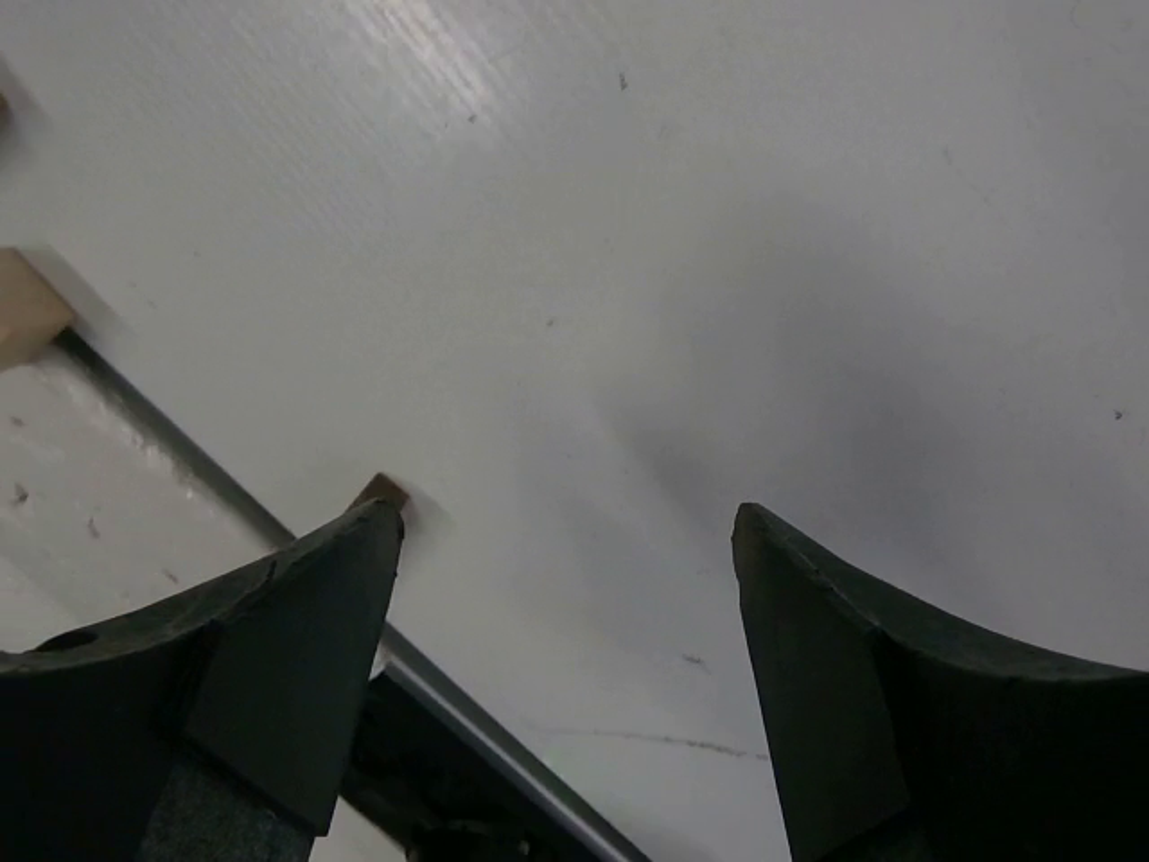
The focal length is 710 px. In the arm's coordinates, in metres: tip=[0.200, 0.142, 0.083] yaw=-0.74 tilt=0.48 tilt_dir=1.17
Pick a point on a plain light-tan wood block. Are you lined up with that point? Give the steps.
Plain light-tan wood block: pixel (33, 313)
Spot straight below the gripper: (616, 386)
Error right in the picture ≈ -0.185 m
Error up in the picture ≈ 0.020 m
Picture right, in the arm's axes = (cos(yaw), sin(yaw)) = (cos(-0.74), sin(-0.74)) = (0.738, -0.674)
Picture up, in the arm's axes = (-sin(yaw), cos(yaw)) = (0.674, 0.738)
Move = error right * picture right + error up * picture up = -0.185 * (0.738, -0.674) + 0.020 * (0.674, 0.738) = (-0.123, 0.139) m
Target = tip + move = (0.200, 0.142) + (-0.123, 0.139) = (0.077, 0.281) m
Length of the move = sqrt((-0.123)^2 + 0.139^2) = 0.186 m
Lined up (within 0.02 m)? 0.186 >= 0.02, so no
